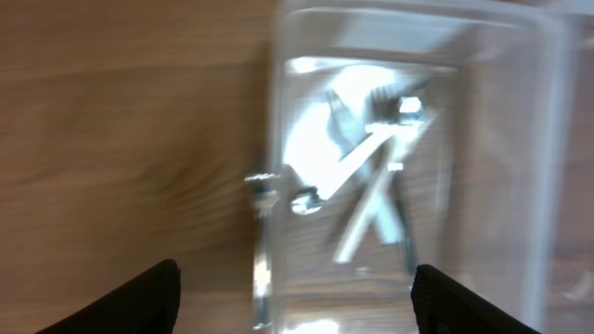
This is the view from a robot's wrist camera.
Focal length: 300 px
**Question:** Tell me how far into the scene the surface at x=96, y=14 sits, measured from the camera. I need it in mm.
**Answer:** approximately 261 mm

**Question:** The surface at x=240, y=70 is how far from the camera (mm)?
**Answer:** approximately 276 mm

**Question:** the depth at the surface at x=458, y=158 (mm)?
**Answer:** approximately 304 mm

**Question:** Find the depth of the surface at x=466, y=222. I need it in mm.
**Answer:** approximately 310 mm

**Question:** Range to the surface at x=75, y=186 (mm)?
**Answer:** approximately 270 mm

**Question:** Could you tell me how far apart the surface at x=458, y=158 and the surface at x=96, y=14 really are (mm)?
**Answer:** approximately 363 mm

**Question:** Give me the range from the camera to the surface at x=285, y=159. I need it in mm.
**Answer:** approximately 286 mm

